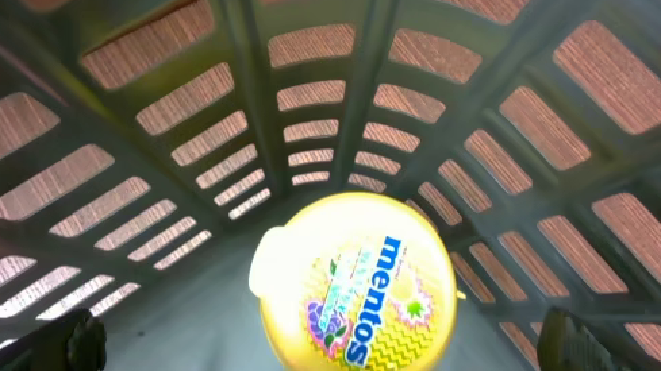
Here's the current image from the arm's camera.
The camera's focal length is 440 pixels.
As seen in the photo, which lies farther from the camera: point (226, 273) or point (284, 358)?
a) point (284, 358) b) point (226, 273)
b
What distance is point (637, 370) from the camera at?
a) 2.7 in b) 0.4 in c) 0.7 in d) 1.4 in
a
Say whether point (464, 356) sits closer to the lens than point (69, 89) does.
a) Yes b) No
b
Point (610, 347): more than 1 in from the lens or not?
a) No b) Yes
b
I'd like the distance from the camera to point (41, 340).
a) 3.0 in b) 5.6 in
a
